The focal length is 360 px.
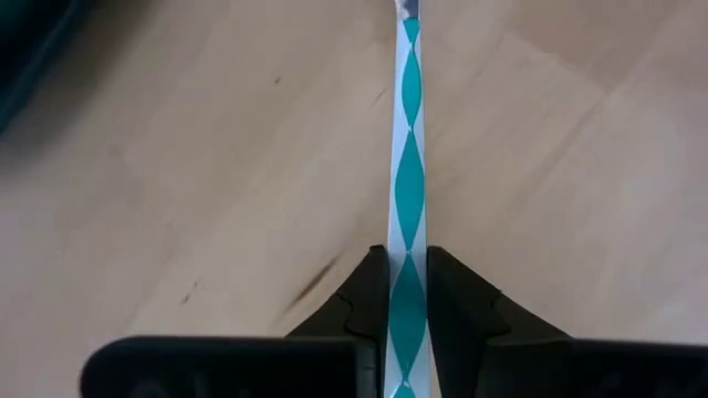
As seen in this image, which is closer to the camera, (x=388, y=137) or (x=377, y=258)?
(x=377, y=258)

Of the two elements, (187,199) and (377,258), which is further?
(187,199)

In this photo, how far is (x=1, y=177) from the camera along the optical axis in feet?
0.509

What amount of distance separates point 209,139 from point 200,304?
71 millimetres

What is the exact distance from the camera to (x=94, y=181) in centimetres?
15.9

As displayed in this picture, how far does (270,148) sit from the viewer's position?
0.155 m

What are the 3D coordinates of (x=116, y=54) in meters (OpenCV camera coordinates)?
(-0.105, -0.064, 0.154)

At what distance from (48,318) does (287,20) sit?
6.62 inches

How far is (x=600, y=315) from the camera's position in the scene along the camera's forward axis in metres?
0.139

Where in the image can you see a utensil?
(409,166)

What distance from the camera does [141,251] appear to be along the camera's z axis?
15.5cm

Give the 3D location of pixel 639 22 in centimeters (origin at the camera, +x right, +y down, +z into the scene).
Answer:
(11.7, -7.5, 14.7)

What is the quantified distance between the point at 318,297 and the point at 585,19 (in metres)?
0.162

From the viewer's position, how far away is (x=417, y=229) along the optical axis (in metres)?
0.108

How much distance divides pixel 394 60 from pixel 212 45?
82 millimetres

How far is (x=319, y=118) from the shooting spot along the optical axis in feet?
0.507

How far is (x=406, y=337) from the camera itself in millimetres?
99
